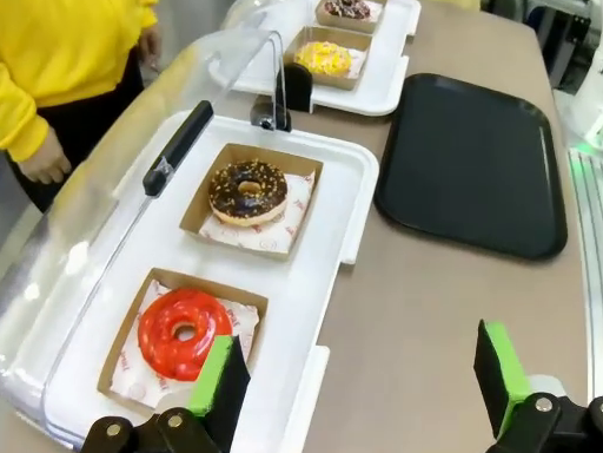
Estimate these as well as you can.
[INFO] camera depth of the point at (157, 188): 0.279 m.
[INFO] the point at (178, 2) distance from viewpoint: 1.138 m.
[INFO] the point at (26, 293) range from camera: 0.252 m.
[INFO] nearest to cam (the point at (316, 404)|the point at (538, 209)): The point at (316, 404).
